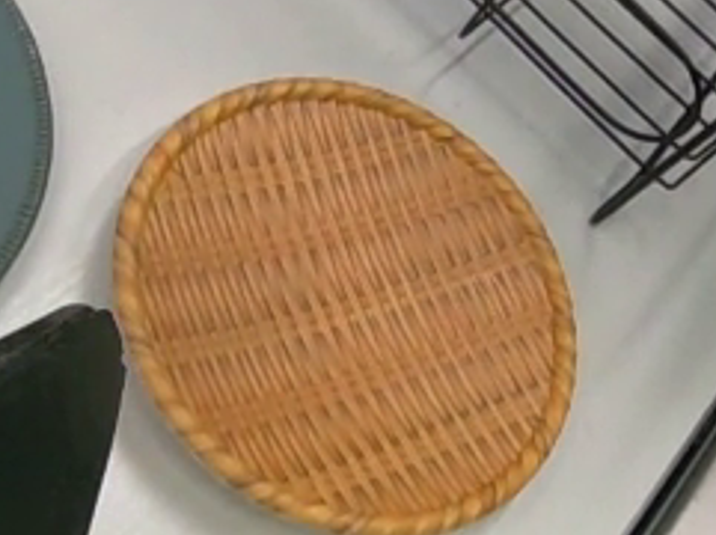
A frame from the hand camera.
> Give the pixel coordinates of the wicker plate.
(349, 301)
